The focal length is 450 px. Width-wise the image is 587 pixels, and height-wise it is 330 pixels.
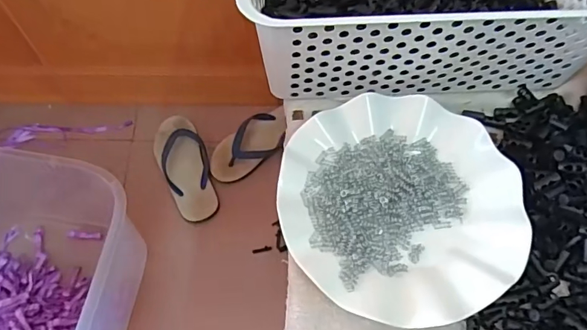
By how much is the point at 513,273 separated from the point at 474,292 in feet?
0.103

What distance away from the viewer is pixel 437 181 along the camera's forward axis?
36.8cm

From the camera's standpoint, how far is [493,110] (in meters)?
0.411

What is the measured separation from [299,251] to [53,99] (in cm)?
84.9

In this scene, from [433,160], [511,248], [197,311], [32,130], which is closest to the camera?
[511,248]

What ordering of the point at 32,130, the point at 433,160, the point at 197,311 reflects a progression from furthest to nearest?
1. the point at 32,130
2. the point at 197,311
3. the point at 433,160

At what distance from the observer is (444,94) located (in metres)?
0.407

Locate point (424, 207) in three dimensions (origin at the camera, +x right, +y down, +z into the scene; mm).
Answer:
(103, 34, 359)

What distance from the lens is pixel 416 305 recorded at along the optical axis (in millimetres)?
318

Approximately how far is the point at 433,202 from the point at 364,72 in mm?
120

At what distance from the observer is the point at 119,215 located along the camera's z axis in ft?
2.051

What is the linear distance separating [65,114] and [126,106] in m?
0.146

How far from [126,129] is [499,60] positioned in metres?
0.788

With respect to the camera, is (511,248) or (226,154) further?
(226,154)

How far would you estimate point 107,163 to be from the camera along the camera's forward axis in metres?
0.926

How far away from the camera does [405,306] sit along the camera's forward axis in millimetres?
318

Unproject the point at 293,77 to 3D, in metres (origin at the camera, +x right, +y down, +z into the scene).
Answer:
(0.000, -0.073, 0.375)

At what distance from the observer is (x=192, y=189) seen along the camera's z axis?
0.888 meters

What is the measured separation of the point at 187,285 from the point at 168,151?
265mm

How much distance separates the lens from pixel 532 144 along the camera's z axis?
1.225 ft

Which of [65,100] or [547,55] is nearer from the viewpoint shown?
[547,55]

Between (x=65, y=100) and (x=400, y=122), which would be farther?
(x=65, y=100)

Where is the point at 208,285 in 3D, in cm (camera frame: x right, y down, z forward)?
(-16.2, 22.8, 85.8)
